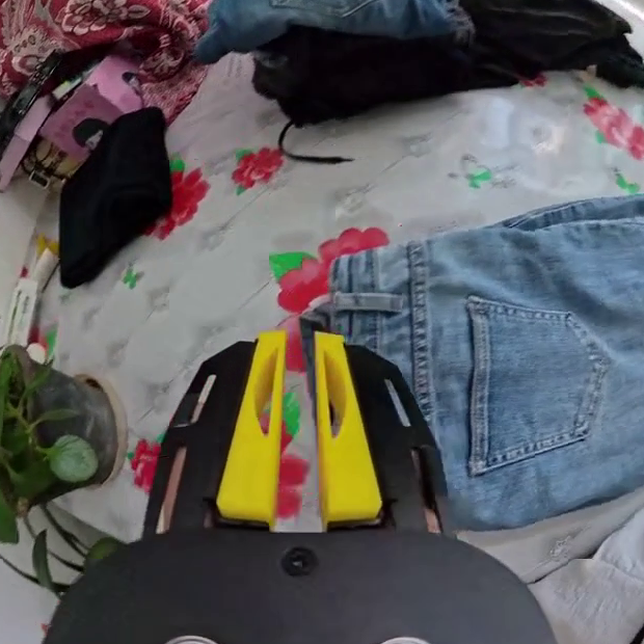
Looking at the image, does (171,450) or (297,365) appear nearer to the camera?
(171,450)

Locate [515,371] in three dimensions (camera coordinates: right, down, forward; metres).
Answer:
(0.175, 0.042, 0.229)

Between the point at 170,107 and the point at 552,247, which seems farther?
the point at 170,107

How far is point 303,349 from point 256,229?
0.587ft

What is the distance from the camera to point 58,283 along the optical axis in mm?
514

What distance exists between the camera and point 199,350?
0.35m

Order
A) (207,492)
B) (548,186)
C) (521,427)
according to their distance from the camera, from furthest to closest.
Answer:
(548,186) → (521,427) → (207,492)

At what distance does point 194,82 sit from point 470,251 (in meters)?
0.73

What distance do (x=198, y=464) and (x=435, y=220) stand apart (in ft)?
1.09

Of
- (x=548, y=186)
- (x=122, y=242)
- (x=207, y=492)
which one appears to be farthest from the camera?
(x=122, y=242)

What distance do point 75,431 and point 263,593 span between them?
1.256 ft

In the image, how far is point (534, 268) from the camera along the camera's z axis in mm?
249

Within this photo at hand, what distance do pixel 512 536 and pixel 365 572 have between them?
30.6cm

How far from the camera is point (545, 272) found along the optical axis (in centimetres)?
24.7

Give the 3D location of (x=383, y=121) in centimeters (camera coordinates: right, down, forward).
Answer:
(9.2, -29.0, 36.3)

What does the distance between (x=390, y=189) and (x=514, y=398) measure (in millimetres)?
269

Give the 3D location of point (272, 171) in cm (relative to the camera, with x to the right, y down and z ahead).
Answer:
(-6.9, -21.8, 38.9)

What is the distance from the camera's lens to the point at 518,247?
0.25 metres

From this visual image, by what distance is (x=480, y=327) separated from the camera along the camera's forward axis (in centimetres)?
23.8

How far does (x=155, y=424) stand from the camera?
353 millimetres

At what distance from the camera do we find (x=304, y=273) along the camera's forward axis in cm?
33.9

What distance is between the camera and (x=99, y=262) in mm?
439

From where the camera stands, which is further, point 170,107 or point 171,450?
point 170,107
